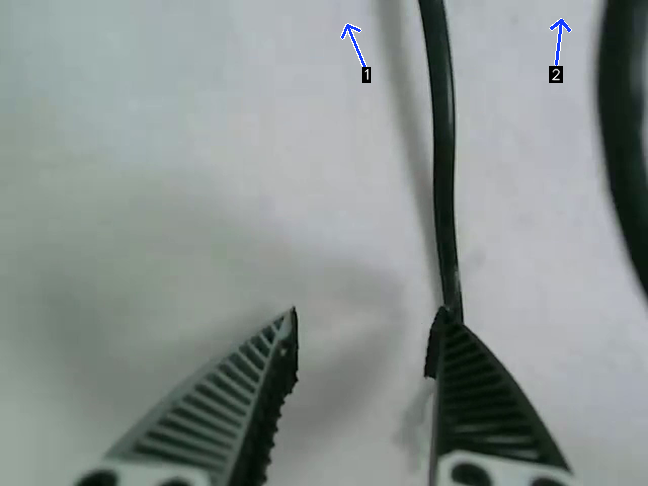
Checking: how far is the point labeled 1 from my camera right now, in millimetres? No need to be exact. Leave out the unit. 118
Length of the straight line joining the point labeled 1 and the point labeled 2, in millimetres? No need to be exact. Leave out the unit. 54
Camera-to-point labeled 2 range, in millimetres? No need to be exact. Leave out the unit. 117
